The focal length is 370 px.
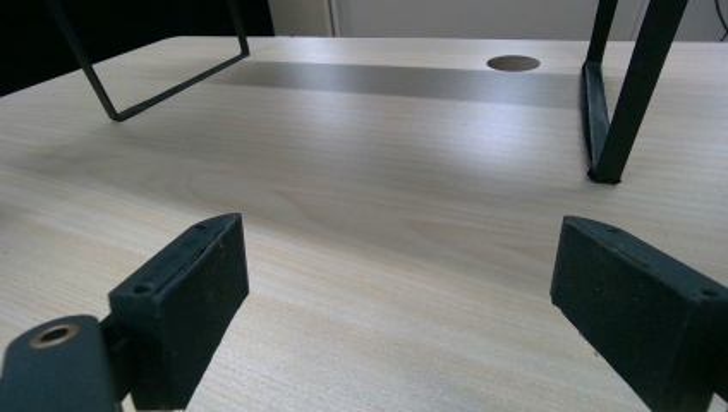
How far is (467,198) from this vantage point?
0.652 ft

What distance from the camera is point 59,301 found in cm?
17.0

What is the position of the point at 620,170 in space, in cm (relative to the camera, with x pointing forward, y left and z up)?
(19.3, -13.4, 1.8)

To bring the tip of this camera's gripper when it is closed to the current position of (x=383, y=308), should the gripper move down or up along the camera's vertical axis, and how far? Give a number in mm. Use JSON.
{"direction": "down", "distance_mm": 35}

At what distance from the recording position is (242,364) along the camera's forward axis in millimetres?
137

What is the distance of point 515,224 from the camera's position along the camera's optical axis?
180mm

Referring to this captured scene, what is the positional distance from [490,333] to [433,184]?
0.095 metres

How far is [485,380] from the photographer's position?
0.414 feet

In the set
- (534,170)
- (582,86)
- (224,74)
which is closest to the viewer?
(534,170)

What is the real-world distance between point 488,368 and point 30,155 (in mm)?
363

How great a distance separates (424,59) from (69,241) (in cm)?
33.2

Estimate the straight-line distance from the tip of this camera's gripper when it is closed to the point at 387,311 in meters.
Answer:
0.053

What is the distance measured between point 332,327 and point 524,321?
2.91 inches

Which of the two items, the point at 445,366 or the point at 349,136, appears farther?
the point at 349,136

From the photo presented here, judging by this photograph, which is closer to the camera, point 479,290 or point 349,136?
point 479,290

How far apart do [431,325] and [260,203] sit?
119 millimetres

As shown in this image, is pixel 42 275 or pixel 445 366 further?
pixel 42 275

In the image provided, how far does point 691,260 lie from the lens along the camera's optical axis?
156 millimetres

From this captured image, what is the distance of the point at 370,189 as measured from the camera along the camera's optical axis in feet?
0.694

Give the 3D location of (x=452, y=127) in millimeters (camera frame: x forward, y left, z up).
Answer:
(262, -62, 55)

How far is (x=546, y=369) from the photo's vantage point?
0.415 feet

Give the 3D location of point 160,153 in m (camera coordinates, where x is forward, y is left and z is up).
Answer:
(0.274, 0.150, 0.039)

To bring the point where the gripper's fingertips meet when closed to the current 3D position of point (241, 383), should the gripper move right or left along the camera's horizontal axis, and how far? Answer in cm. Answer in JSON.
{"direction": "left", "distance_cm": 5.2}

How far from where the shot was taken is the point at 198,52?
502mm

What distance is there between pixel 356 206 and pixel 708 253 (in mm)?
158

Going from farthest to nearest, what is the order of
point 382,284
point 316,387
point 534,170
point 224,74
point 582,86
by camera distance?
1. point 224,74
2. point 582,86
3. point 534,170
4. point 382,284
5. point 316,387

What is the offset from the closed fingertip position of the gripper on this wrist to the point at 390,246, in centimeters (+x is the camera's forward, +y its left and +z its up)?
(6.3, -0.4, -1.2)
